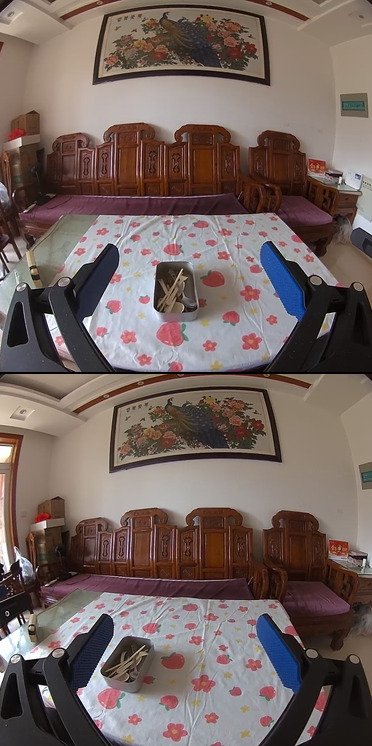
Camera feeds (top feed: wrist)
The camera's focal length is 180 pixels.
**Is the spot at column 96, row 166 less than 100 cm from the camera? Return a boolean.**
False

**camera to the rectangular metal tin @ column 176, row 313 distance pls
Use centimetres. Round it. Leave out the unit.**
36

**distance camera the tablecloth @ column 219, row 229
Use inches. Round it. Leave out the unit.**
34

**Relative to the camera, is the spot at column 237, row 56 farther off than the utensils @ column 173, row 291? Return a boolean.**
True

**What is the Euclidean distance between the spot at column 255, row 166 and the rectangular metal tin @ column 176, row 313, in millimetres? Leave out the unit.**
1534

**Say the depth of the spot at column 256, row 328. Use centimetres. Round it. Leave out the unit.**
34

